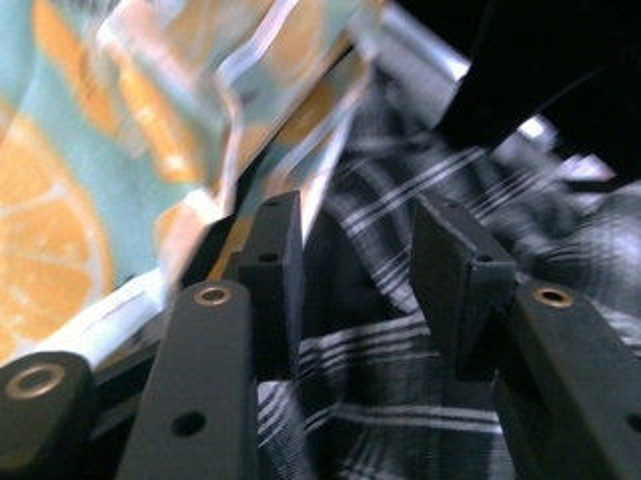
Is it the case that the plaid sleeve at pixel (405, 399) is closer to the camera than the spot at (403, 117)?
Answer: yes
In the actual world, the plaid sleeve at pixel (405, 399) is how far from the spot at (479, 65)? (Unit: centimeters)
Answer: I'd say 32.5 cm.
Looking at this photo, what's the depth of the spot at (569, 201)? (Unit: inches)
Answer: 10.5 in, roughly.
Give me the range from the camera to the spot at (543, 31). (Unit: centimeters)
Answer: About 33.8 cm.
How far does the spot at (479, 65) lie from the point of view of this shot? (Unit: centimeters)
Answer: I'd estimate 38.3 cm.
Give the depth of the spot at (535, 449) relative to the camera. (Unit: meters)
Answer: The spot at (535, 449) sits about 0.067 m away.
